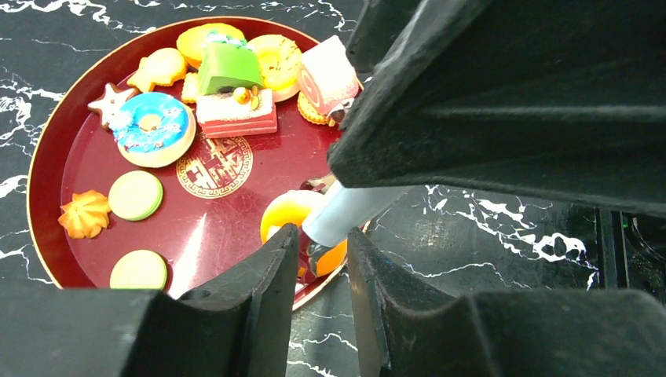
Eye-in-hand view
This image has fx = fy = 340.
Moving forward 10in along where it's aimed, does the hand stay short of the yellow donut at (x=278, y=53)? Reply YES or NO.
NO
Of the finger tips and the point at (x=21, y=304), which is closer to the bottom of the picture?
the point at (x=21, y=304)
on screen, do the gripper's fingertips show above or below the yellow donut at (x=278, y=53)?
below
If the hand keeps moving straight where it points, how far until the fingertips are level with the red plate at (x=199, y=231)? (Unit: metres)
0.08
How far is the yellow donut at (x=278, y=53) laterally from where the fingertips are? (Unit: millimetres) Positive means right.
-43
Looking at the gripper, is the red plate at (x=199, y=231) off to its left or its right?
left
